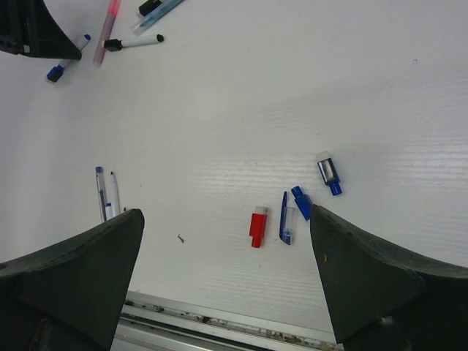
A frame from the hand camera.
Query: In this image, is the blue end plug at [304, 204] less than 30 cm from the tips of the fingers?
Result: yes
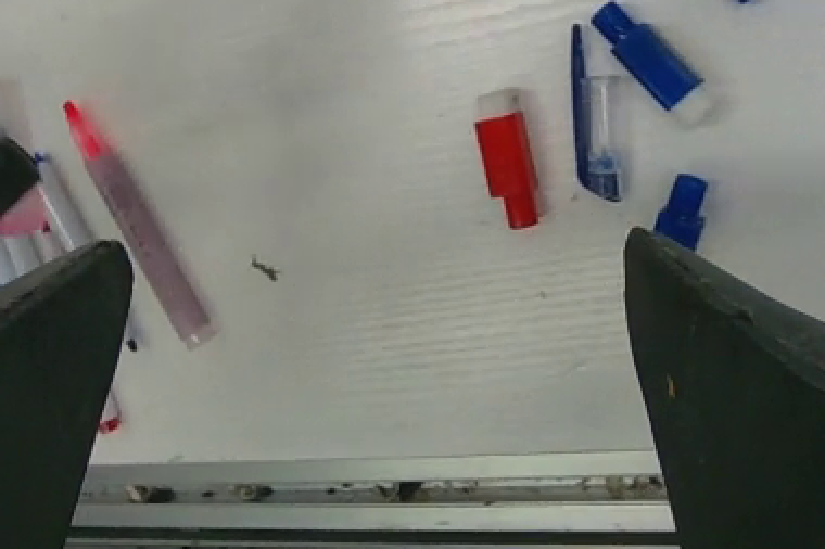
Query: In this image, is the pink pen at [135, 220] less than 10 cm from the tips of the fingers?
Result: no
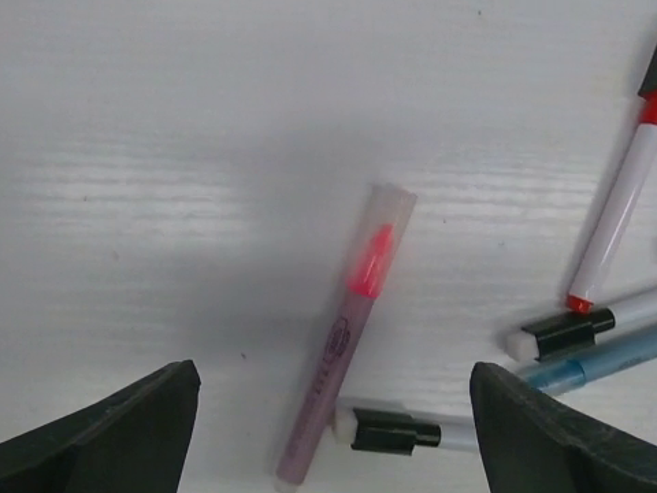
Query: In this image, is the white pen barrel at [616, 212] less than 20 cm from the tips of the fingers?
Result: yes
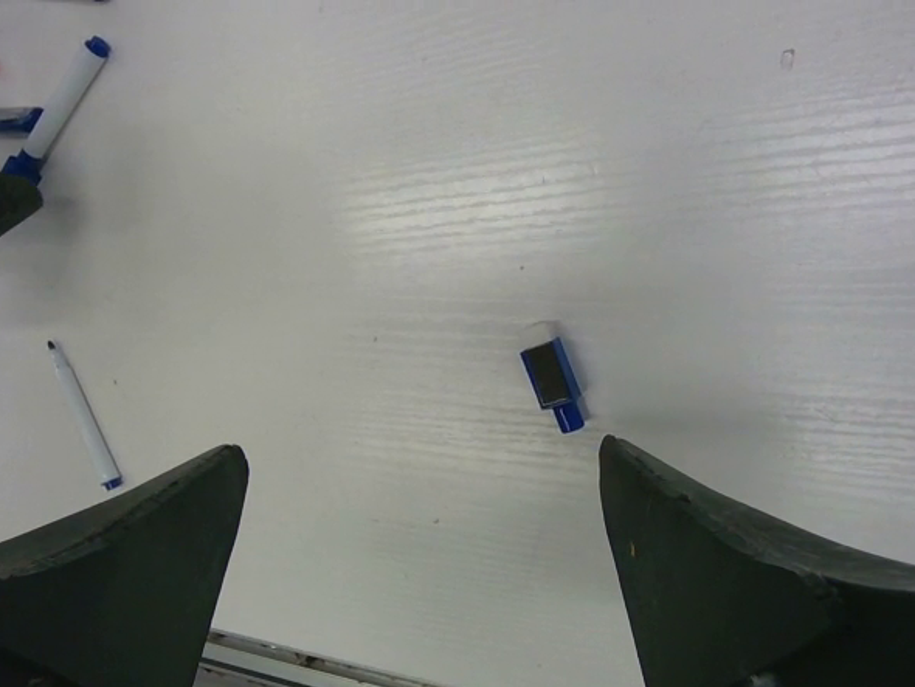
Query: In this image, is the white pen barrel at [92, 55] less than 20 cm from the tips of the fingers?
Result: no
